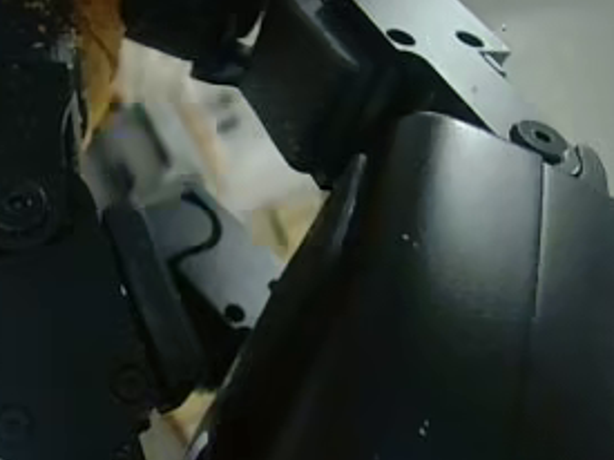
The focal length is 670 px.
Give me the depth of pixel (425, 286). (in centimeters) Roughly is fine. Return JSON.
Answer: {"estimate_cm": 7}
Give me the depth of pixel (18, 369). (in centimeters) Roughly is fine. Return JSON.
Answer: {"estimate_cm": 7}
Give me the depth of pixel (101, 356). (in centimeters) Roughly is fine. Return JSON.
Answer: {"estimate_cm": 7}
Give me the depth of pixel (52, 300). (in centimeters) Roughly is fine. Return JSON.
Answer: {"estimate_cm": 7}
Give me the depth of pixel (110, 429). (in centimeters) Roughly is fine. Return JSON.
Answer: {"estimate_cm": 7}
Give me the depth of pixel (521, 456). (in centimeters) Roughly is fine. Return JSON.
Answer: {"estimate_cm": 6}
